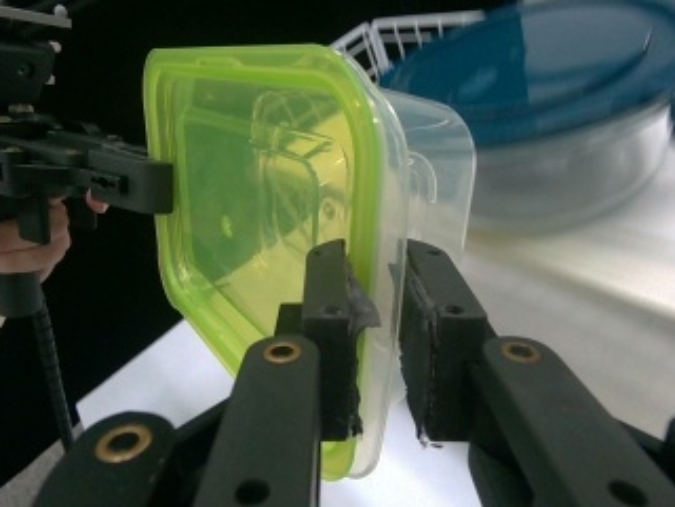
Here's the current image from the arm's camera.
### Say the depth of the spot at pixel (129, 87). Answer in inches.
42.9in

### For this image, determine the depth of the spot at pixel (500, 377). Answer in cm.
6.2cm

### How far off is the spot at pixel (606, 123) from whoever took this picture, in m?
0.170m

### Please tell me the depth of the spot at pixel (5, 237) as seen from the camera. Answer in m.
0.235m

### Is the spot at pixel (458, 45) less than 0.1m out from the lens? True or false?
false

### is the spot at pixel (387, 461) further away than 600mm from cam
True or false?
false

